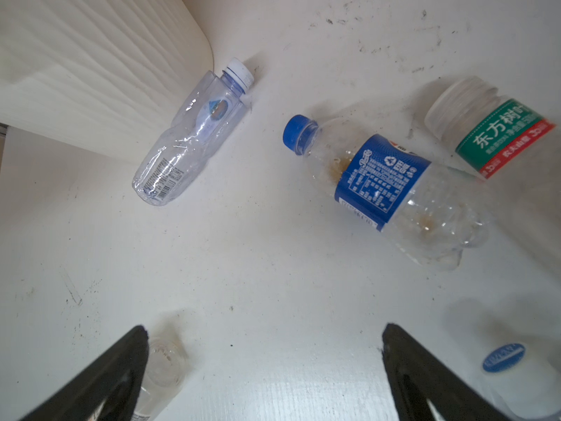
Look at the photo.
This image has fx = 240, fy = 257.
Between the green-and-red-label bottle at (493,134) and the blue-label bottle at (384,182), which would min() with key set to pixel x return, the blue-label bottle at (384,182) or the green-and-red-label bottle at (493,134)?
a) the green-and-red-label bottle b) the blue-label bottle
b
Suppose someone mistakenly exchanged the positions of the blue-label bottle at (384,182) and the green-and-red-label bottle at (493,134). Would the blue-label bottle at (384,182) end up on the right or left of the green-and-red-label bottle at (493,134) from this camera's view?
a) right b) left
a
